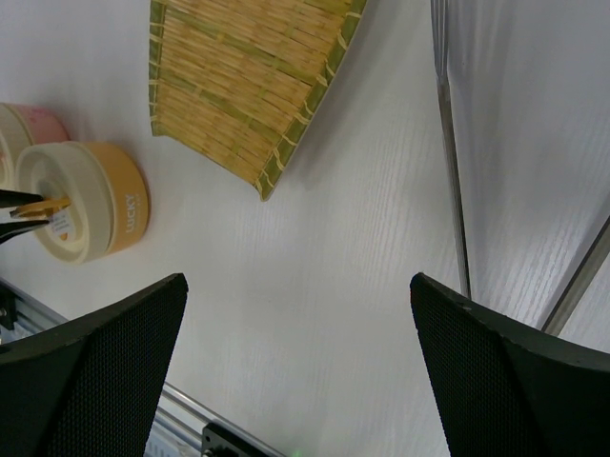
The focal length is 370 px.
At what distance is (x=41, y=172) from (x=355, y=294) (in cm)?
30.3

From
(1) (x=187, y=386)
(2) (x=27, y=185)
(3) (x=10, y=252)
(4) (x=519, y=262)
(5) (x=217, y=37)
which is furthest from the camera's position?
(3) (x=10, y=252)

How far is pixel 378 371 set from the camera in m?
0.292

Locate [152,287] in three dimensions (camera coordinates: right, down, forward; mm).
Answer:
(-53, 19, 128)

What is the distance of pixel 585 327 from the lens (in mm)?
215

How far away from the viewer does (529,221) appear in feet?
0.711

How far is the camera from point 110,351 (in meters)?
0.093

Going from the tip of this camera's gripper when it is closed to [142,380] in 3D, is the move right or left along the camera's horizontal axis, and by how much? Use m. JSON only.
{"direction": "left", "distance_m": 0.045}

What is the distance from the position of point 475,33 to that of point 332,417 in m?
0.308

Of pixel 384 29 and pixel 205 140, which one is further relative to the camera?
pixel 205 140

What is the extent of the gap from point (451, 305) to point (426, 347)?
30 millimetres

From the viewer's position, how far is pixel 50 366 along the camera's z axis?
7.1cm

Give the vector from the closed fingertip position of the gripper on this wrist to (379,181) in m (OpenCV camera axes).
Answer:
(0.055, -0.054, 0.106)

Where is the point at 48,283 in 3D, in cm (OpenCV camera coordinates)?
(-36.2, 7.3, 52.1)

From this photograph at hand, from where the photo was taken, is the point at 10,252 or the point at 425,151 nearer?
the point at 425,151

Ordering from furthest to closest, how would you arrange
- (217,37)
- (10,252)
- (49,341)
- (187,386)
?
(10,252)
(187,386)
(217,37)
(49,341)

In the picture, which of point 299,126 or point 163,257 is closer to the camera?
point 299,126

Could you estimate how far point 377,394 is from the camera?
0.297m

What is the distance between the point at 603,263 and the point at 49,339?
9.92 inches

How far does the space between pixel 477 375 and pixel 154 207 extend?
0.344m

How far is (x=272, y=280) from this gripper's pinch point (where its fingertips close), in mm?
176

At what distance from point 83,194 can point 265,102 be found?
0.600 ft

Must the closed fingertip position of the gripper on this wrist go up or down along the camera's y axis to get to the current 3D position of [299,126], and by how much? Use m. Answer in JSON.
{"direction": "up", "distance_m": 0.087}

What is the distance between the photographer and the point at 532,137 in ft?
0.677

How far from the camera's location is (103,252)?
352 millimetres

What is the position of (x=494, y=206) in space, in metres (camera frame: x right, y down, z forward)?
(0.114, -0.015, 0.224)

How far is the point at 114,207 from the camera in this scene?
33.7 cm
